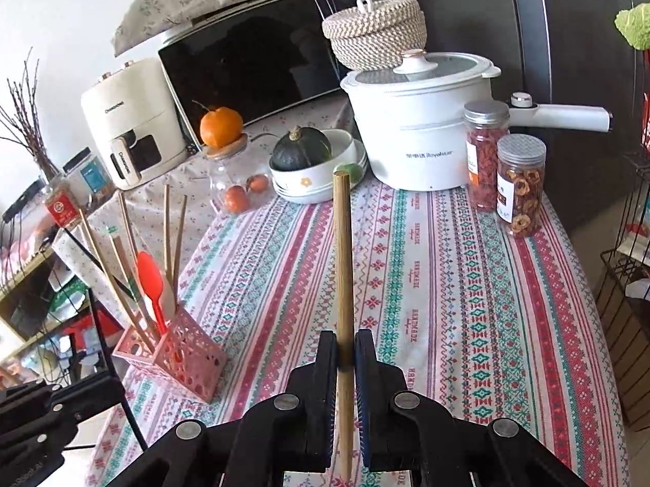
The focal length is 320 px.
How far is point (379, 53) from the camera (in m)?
0.409
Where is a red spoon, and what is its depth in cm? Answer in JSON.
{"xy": [151, 278], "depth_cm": 23.2}
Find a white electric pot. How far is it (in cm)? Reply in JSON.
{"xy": [406, 108], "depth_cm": 36.6}
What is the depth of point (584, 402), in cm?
19.6
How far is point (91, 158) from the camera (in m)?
0.587
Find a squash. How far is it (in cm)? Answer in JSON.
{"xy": [303, 147], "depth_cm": 48.3}
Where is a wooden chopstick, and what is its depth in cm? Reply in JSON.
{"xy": [343, 352], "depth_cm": 11.9}
